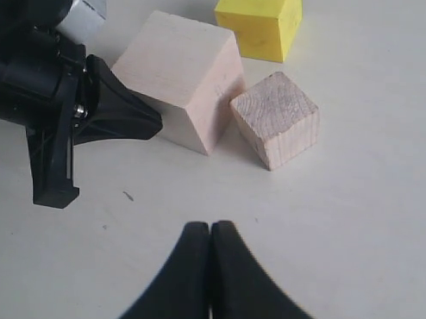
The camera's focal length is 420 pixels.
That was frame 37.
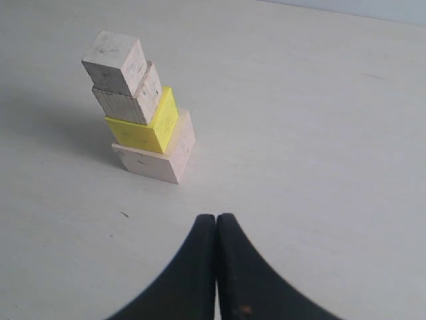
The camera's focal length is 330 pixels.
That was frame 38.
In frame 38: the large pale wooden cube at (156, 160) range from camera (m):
0.42
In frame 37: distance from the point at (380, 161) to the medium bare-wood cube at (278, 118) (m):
0.09
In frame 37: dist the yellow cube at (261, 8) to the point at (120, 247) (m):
0.23
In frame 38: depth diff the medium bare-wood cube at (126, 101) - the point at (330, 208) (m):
-0.11
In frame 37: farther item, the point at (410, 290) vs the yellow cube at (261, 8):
yellow cube at (261, 8)
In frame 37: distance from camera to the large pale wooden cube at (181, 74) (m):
0.32
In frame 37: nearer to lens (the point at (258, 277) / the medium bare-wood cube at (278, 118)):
point at (258, 277)
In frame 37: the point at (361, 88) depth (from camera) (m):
0.37
